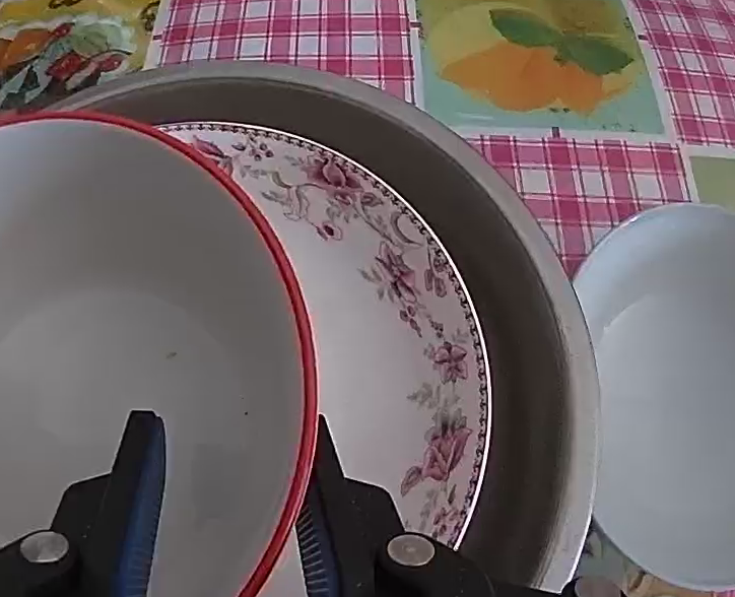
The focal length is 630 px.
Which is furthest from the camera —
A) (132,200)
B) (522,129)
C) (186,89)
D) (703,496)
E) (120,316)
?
(522,129)

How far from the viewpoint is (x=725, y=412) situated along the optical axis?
0.191 m

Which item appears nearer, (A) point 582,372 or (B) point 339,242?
(A) point 582,372

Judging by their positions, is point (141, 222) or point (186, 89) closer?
point (141, 222)

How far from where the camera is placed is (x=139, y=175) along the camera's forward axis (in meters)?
0.121

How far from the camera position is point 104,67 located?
27.8 cm

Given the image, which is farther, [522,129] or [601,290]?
[522,129]

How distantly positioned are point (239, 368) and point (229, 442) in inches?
0.68

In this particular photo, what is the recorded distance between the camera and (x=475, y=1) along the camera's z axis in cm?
28.8

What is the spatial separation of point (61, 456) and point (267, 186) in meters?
0.107

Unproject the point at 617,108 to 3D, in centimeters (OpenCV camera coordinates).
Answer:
(12.0, -8.4, 26.4)

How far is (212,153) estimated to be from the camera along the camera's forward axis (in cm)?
19.9

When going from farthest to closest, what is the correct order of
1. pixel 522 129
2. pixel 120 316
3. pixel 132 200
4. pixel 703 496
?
pixel 522 129
pixel 703 496
pixel 120 316
pixel 132 200

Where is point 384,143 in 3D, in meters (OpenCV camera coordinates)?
(0.006, -0.047, 0.190)

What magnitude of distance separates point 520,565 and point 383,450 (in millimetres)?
52

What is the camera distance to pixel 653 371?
196 millimetres

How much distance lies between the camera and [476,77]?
27.0 centimetres

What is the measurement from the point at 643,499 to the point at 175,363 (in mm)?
149

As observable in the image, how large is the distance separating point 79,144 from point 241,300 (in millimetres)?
48

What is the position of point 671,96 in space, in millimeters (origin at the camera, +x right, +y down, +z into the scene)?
(152, -92, 266)

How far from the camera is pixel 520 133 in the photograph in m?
0.260

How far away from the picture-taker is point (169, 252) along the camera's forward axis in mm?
137

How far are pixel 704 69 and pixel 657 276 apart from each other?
15.2cm
